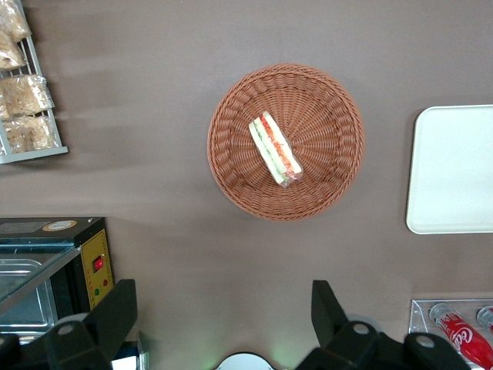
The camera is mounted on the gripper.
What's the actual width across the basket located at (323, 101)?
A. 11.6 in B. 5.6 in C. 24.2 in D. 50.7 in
A.
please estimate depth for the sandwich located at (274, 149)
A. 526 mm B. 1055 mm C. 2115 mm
A.
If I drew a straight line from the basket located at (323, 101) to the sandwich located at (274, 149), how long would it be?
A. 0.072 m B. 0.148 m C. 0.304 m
B.
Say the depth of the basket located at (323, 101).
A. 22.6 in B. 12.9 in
A.
